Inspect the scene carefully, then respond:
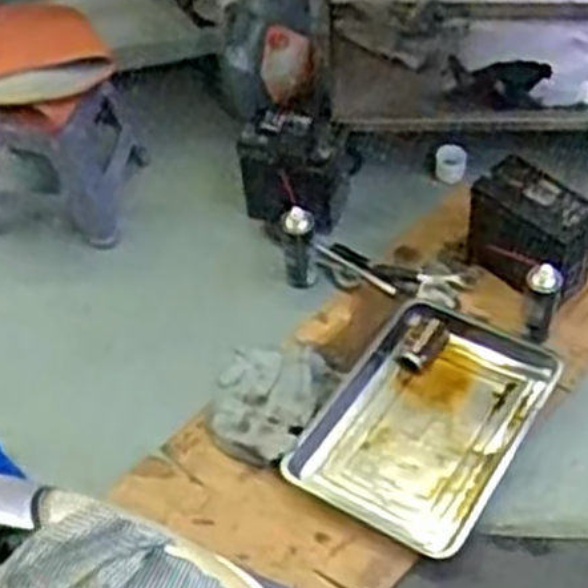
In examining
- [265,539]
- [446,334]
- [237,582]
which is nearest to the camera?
[237,582]

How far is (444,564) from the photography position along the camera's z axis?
5.616ft

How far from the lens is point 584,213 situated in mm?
2100

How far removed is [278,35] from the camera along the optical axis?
2.35m

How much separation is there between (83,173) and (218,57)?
0.47m

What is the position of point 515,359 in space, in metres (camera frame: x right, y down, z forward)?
(0.430, 0.126, 2.001)

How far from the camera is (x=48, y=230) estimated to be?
7.723 feet

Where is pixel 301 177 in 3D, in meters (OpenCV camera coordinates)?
(0.019, -0.226, 2.128)

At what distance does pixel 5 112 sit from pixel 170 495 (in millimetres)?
785

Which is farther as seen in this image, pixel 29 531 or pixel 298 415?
pixel 298 415

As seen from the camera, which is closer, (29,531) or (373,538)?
(29,531)

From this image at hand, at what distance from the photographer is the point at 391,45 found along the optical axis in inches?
101.25

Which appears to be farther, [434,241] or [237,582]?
[434,241]

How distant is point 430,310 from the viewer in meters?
2.08

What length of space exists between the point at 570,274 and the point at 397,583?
2.520 feet

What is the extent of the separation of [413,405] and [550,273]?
363 mm

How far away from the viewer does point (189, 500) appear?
5.994ft

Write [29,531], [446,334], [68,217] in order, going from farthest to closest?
[68,217], [446,334], [29,531]

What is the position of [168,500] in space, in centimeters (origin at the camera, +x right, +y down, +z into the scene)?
(-21.7, 36.0, 182.5)

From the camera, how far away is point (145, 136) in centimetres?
226.7

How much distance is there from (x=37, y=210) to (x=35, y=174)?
117 millimetres

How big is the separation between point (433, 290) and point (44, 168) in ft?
2.63

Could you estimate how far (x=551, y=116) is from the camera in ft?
7.54
